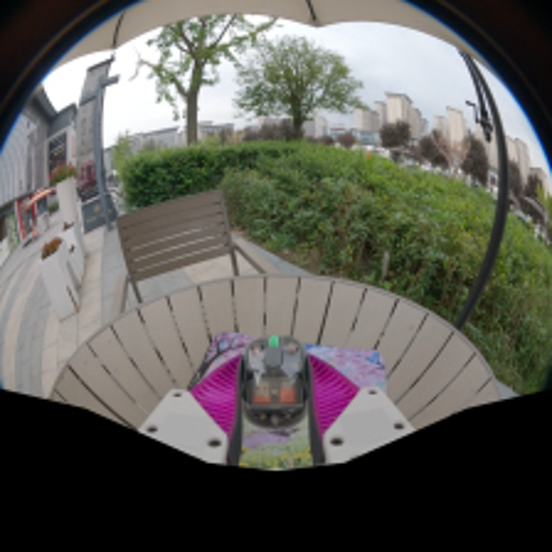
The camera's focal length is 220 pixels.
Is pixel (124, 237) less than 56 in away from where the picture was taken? yes
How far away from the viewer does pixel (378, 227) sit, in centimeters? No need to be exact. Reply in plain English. Pixel (378, 227) has a depth from the camera of 155 cm.
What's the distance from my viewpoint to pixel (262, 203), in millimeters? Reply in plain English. Pixel (262, 203) lies at roughly 2247 mm from the camera.
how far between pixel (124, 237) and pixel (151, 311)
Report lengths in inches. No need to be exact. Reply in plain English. The segment joining pixel (124, 237) and pixel (151, 311) has a length of 22 in.
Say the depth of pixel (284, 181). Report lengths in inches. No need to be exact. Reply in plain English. The range from the camera to pixel (284, 181) is 94 in.
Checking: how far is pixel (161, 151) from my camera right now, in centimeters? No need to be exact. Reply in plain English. From the lens, pixel (161, 151) is about 252 cm away.
